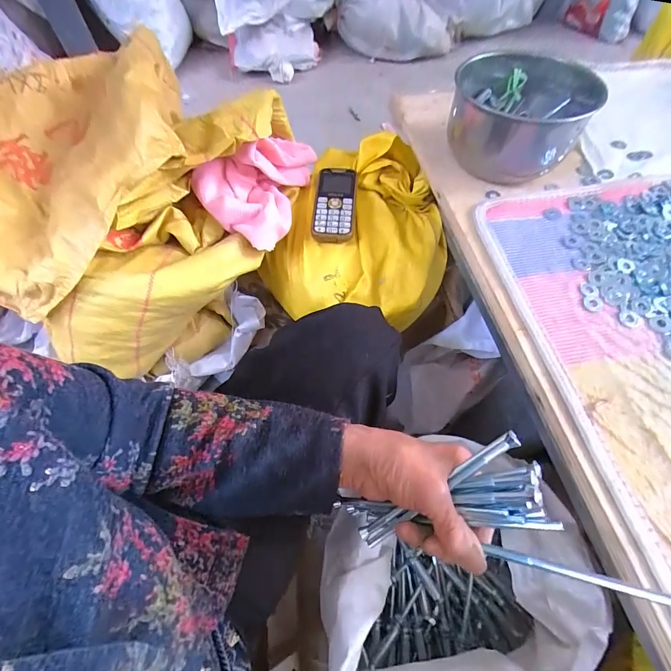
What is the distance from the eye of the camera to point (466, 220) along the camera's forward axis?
428 millimetres

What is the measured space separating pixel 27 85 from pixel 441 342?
65.9cm

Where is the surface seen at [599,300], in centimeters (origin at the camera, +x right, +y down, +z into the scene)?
(27.0, -3.5, 36.2)

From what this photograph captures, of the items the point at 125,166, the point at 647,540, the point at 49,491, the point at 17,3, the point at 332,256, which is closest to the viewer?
the point at 49,491

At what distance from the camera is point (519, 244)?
40.0cm

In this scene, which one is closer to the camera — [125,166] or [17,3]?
[125,166]

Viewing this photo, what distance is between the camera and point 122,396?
284 mm

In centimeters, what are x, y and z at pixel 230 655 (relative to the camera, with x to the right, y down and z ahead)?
(-8.5, 26.0, 28.8)

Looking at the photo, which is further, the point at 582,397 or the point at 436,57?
the point at 436,57

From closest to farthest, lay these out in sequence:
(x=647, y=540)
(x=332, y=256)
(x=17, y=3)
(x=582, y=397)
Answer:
(x=647, y=540) → (x=582, y=397) → (x=332, y=256) → (x=17, y=3)

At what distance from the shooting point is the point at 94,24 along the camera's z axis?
3.853 feet

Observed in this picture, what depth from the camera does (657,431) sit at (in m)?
0.294

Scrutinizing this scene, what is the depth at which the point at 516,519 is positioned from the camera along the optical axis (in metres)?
0.248

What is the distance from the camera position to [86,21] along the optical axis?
1.173 meters

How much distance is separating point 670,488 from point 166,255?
54.6 cm

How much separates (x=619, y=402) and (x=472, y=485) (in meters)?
0.159

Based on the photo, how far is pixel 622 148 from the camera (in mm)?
519

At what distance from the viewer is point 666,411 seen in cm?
30.3

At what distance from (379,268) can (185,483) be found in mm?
349

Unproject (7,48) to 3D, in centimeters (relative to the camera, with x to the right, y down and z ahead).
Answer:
(-109.8, -96.0, 118.7)

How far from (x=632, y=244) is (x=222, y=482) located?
0.500 meters

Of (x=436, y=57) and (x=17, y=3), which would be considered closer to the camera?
(x=17, y=3)

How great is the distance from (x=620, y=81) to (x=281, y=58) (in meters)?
1.407
